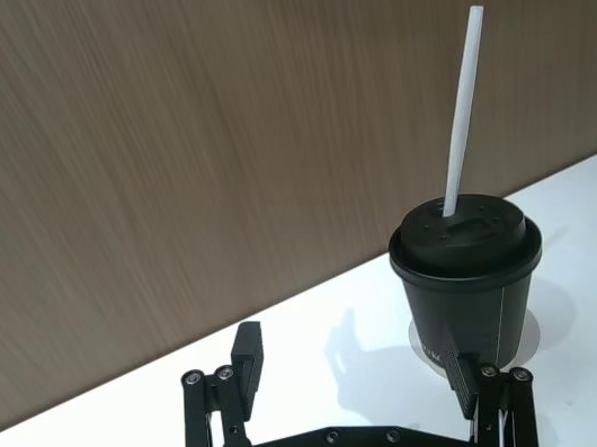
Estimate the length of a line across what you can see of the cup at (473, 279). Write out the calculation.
Physical size ≈ 7.2 cm
Opposite edges: (403, 278), (530, 281)
Size in the image = √((530 - 403)² + (281 - 278)²) = 127 px
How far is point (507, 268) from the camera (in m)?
0.231
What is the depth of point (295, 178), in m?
0.381
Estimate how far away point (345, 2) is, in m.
0.340
